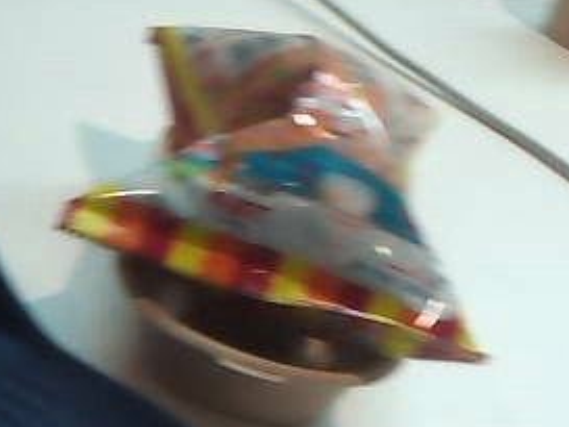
(1) Depth reading at the spot at (x=240, y=130) (inches)? A rough figure will do.
Solution: 13
(2) Work out whether the spot at (x=467, y=407) or the spot at (x=297, y=225) is the more distant one.
Solution: spot at (x=467, y=407)
(3) Please give distance of the spot at (x=313, y=313) from the spot at (x=240, y=130). (in inches) A rough figure will do.
Solution: 3
(4) How far does the camera sit from the spot at (x=313, y=313) (inches)? A rough figure will do.
Solution: 13
(5) Tell me the distance from the viewpoint to the spot at (x=342, y=248). (in inches) A rough figure will do.
Solution: 12
(6) I'd like the distance from the camera to the spot at (x=455, y=261). (in inches) A rough figure will do.
Solution: 19
(7) Find the depth of the spot at (x=128, y=148). (in inches) A rough figure will do.
Solution: 18
